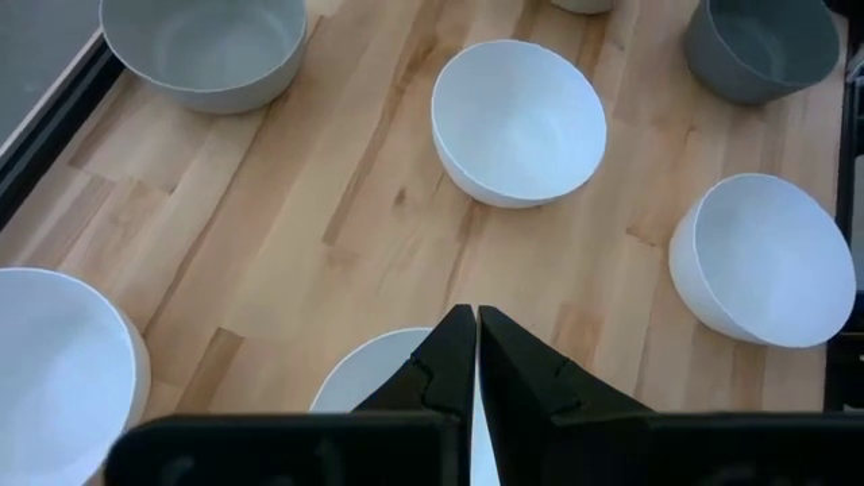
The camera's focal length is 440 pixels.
[request] Determine the lateral and vertical displacement of the end effector required to align it with the grey bowl at (213, 49) in the gripper's frame. No need to be exact. Tell me briefly.
[reply] Move 222 mm left and 92 mm up.
[request] how much do i slide the jaws over and up or down so they're lined up on the carried white bowl at (73, 351)
No need to be exact. Reply in plain English.
[reply] Needs 283 mm left and 129 mm down to point at the carried white bowl at (73, 351).
[request] Along the gripper's forward direction, how far do the fingertips have left to the grey bowl at (213, 49)? No need to be exact. Tell me briefly.
[reply] Approx. 353 mm.
[request] With 450 mm more along my pointing direction, would I still be short of the carried white bowl at (73, 351)? Write 1 for yes and 0 for no.
[reply] 0
